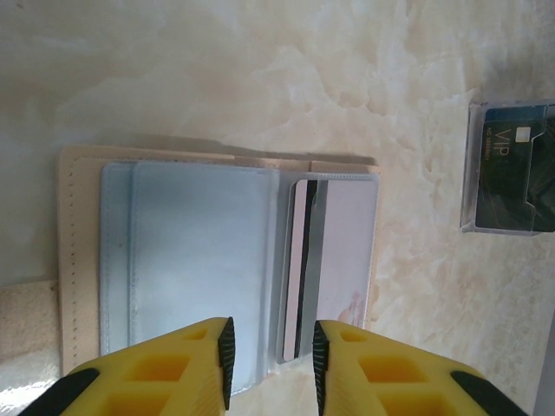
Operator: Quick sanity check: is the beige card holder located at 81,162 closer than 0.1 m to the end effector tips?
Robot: yes
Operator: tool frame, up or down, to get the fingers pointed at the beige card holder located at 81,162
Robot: up
